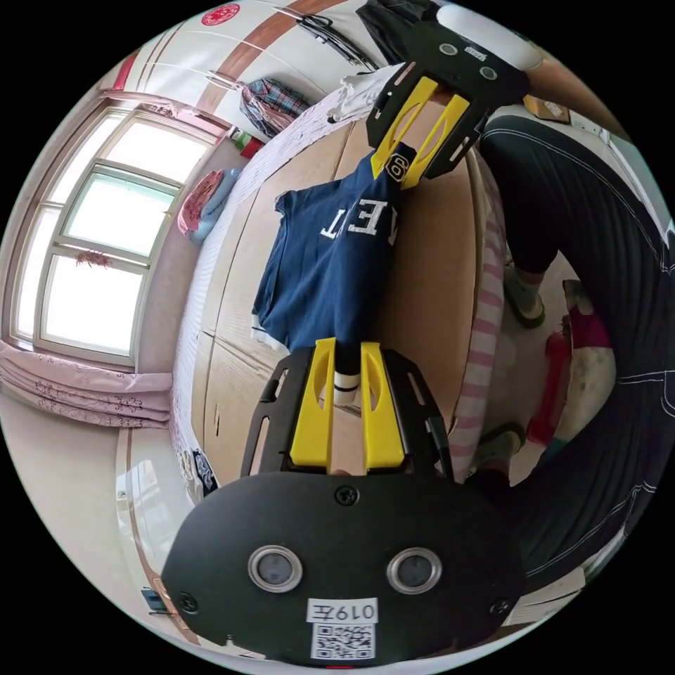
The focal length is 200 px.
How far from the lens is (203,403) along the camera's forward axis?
721 millimetres

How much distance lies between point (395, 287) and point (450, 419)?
0.576ft

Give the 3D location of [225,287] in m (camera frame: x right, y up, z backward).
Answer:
(-0.469, 0.224, -0.703)

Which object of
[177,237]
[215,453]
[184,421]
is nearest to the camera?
[215,453]

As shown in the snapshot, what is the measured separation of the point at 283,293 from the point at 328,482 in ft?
1.075

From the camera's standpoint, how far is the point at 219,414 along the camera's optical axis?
584mm

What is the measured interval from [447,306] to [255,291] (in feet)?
1.537

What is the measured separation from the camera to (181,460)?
65.0 centimetres

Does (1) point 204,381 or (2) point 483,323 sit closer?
(2) point 483,323

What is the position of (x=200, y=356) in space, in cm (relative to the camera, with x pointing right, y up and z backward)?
(-68.6, -6.9, -82.1)

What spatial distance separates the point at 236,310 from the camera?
0.576 m

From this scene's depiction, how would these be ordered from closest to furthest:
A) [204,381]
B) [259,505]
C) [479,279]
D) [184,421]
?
1. [259,505]
2. [479,279]
3. [204,381]
4. [184,421]

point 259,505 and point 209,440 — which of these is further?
point 209,440

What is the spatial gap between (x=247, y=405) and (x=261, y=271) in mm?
355

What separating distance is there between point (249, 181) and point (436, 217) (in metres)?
1.457

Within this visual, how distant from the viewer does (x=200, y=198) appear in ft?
4.042

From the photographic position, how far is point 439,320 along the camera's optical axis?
8.41 inches

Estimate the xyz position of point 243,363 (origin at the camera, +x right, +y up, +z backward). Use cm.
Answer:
(-26.1, -5.5, -49.0)

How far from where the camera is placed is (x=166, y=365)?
5.300 ft

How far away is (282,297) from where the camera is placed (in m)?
0.334

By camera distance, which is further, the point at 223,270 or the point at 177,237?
the point at 177,237

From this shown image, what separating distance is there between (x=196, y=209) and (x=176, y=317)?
3.666 feet

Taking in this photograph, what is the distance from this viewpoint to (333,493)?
0.047 metres
